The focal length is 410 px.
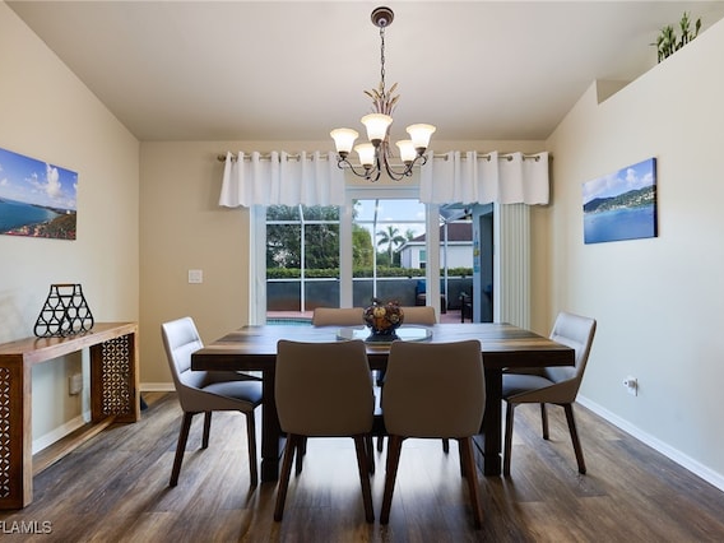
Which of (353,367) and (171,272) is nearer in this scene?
(353,367)

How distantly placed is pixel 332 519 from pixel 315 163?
9.26ft

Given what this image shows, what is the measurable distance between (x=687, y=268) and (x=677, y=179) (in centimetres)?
53

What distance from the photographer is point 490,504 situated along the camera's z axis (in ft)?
6.64

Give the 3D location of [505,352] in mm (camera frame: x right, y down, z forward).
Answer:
(700, 394, 1998)

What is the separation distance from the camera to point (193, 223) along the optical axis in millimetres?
3907

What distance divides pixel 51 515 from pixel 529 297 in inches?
147

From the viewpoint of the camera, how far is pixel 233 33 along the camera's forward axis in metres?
2.74

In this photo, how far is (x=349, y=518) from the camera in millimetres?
1930

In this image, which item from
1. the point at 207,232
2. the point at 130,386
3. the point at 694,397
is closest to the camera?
the point at 694,397

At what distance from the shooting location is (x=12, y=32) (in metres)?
2.46

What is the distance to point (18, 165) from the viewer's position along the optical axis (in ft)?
8.19

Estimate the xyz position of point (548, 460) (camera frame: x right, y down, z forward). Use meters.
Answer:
(1.13, 1.14, 2.46)

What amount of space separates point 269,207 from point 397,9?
6.97ft

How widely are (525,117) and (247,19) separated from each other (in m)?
2.37

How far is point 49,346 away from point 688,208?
3637 mm

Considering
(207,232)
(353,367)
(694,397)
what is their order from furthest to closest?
(207,232) → (694,397) → (353,367)

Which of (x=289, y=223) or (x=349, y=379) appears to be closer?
(x=349, y=379)

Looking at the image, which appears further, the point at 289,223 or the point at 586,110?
the point at 289,223

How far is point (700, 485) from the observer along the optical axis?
2148 mm

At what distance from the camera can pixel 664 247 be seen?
2.51 m

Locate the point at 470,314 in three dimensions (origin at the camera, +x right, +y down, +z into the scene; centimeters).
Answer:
(120, 47, 453)

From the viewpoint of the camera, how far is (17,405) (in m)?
2.05
